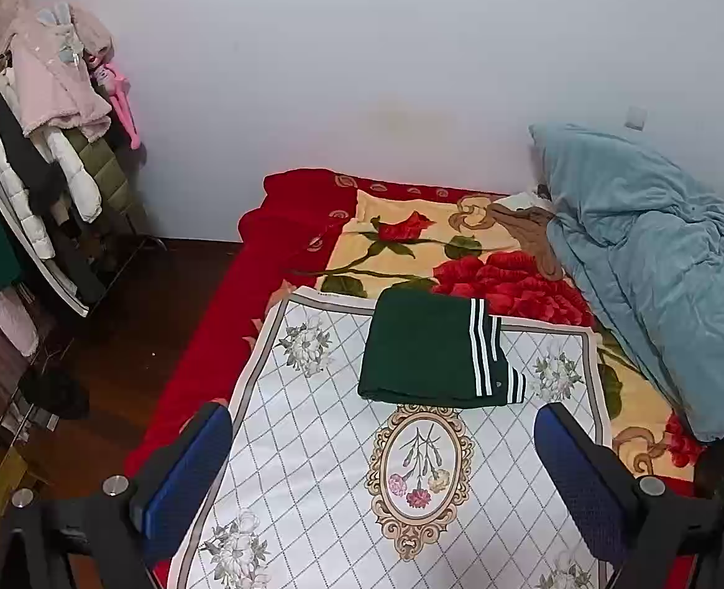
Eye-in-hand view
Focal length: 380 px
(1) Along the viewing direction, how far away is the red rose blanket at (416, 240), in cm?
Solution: 106.4 cm
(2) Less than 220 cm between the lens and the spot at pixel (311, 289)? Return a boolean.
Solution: true
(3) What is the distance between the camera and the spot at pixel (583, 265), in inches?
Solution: 34.0 in
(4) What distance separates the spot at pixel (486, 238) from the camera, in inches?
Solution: 41.6 in
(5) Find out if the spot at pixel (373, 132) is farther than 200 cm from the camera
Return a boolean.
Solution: false
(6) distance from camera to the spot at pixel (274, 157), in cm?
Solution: 133.8 cm
